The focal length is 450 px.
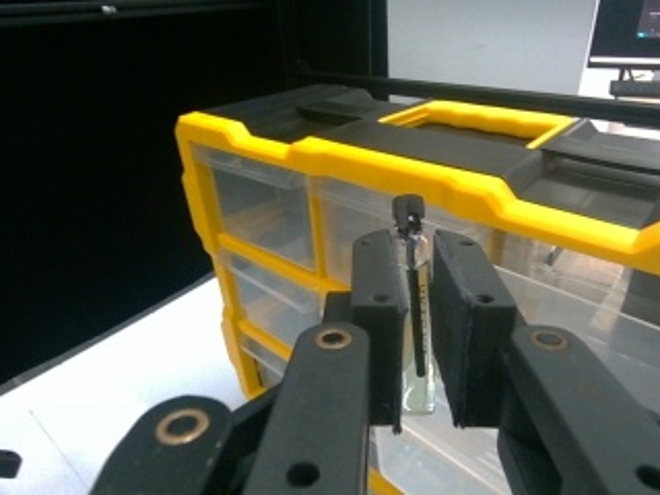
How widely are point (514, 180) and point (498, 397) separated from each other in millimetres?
148

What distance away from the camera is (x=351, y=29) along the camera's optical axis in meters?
1.425

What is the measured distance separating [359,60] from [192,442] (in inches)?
60.83

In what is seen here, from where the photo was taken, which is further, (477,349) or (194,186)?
(194,186)

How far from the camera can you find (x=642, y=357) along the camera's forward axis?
14.9 centimetres

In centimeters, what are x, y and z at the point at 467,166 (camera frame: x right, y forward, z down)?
(6.7, 21.4, -4.0)

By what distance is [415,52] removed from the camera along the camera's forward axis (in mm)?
1796

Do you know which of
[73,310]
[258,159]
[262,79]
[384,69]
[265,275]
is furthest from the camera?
[384,69]

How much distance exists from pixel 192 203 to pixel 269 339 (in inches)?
5.39

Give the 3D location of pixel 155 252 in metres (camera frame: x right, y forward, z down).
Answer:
(-0.513, 1.386, 0.015)

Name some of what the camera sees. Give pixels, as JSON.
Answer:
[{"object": "small clear vial", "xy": [411, 310]}]

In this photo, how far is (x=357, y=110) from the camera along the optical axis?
340 millimetres

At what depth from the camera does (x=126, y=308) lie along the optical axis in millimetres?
1371

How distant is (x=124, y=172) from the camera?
1.244m

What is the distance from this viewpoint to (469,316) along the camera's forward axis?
0.075 m

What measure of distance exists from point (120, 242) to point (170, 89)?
0.442m

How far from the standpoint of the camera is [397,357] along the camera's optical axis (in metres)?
0.079

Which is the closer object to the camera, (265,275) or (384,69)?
(265,275)
